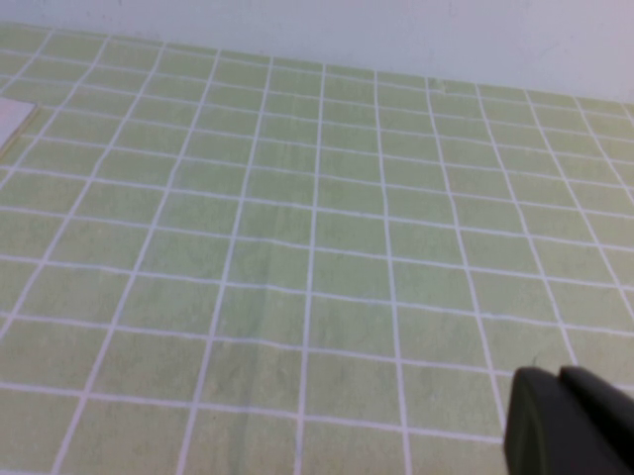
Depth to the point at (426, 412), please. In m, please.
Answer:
0.285 meters
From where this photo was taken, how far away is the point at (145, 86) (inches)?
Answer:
19.2 inches
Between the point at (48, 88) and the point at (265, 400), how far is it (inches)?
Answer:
12.9 inches
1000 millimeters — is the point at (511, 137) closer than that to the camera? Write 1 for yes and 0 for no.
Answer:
1
